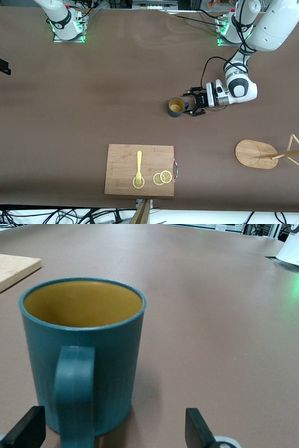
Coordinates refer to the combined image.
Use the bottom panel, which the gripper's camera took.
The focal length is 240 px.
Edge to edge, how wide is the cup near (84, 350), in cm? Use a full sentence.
The true width of the cup near (84, 350) is 6.9 cm.
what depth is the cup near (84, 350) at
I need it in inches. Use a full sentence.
The cup near (84, 350) sits 4.9 in from the camera.
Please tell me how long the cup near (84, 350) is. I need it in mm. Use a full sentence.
Measured along its longest side, the cup near (84, 350) is about 119 mm.
